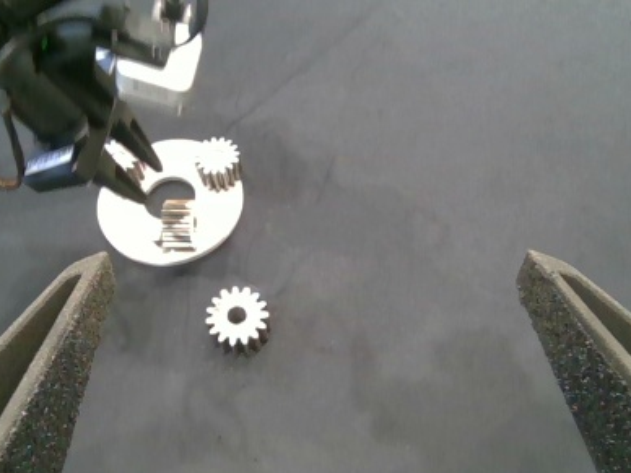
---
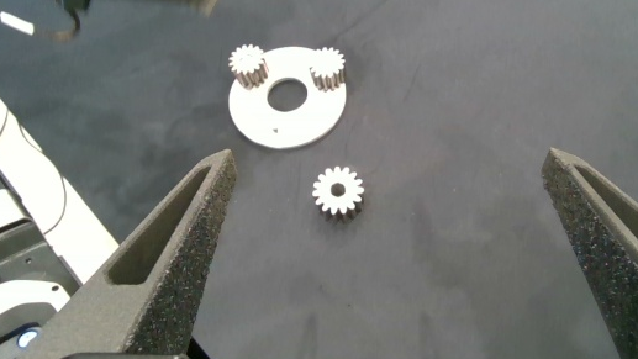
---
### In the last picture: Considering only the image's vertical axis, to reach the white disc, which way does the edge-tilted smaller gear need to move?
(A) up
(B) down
(B) down

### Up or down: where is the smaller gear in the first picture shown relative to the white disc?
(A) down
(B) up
(A) down

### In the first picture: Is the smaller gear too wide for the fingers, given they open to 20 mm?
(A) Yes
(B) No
(A) Yes

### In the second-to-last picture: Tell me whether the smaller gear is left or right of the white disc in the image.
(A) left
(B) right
(B) right

